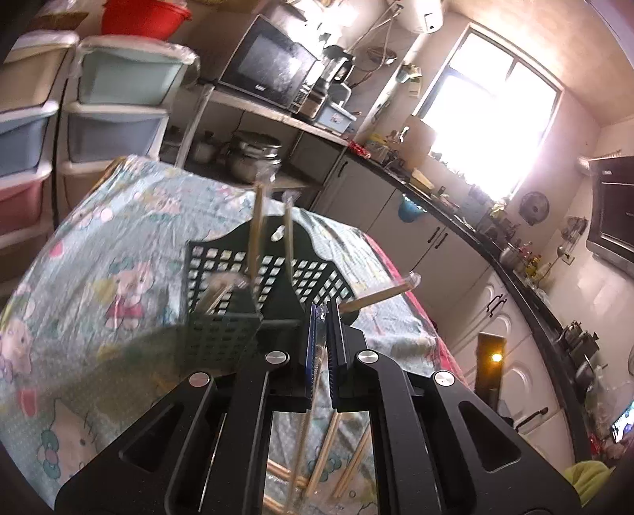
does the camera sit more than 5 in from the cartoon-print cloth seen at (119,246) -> yes
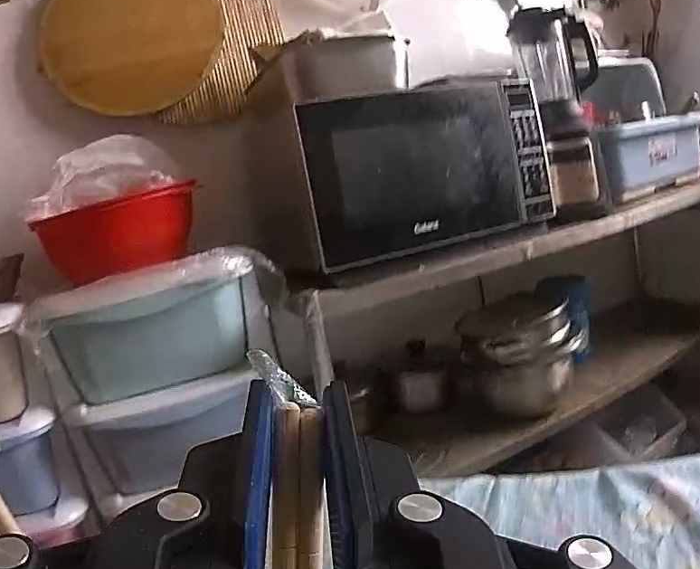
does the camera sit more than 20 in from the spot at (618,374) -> yes
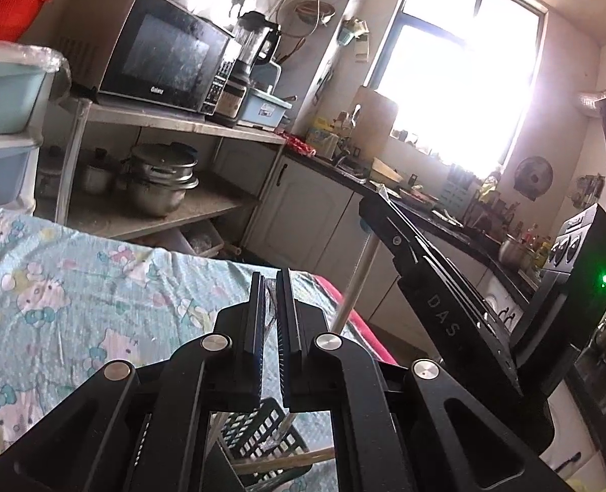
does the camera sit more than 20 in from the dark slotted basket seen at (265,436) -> no
